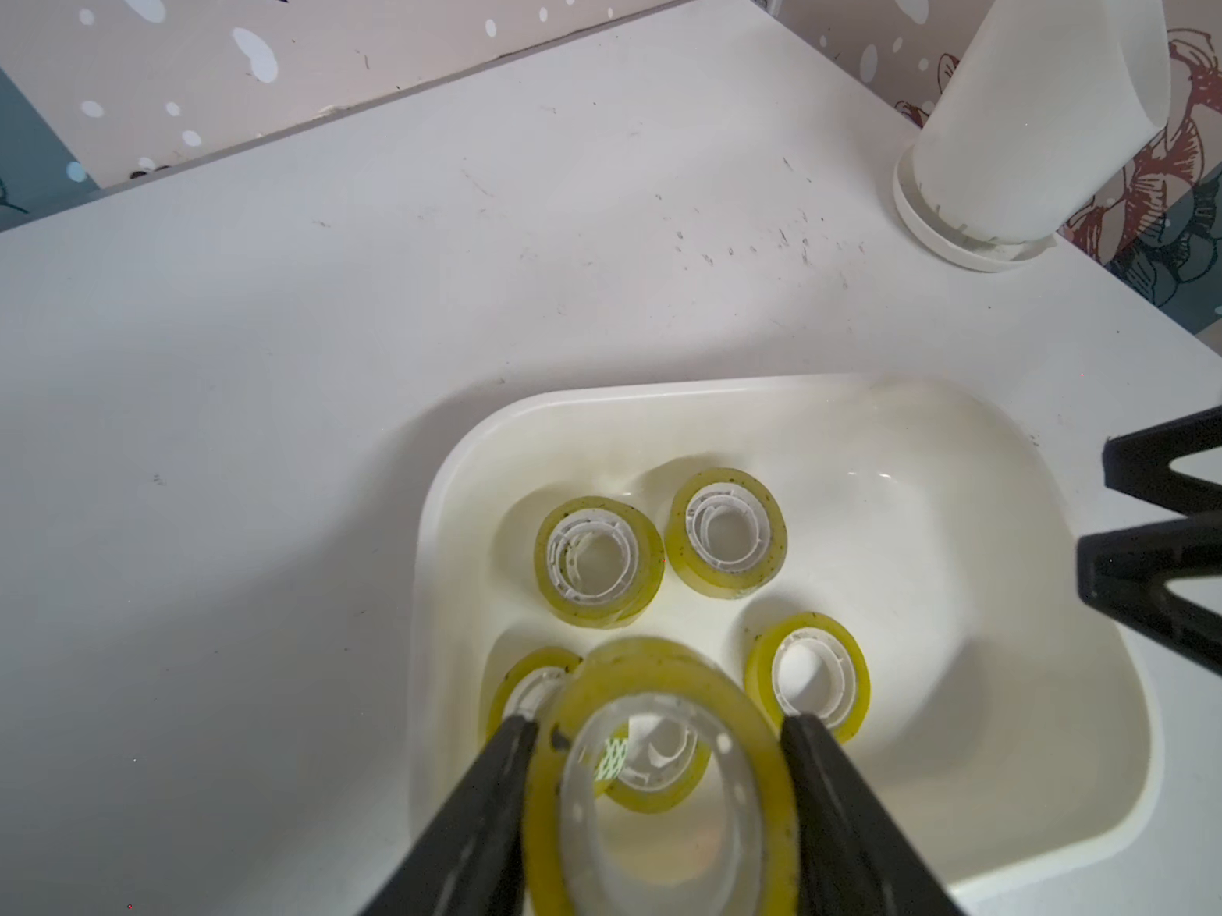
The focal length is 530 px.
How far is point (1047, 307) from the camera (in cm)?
36.5
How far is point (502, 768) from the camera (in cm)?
7.9
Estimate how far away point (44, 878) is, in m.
0.168
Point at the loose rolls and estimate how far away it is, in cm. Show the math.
Pixel: (599, 560)
Opposite edges: (598, 497), (598, 627)
Size in the image = 627 - 497 = 130 px
Actual size ~ 4.7 cm
Depth = focal length * actual size / size in the image = 530 * 4.7 / 130 = 19.2 cm
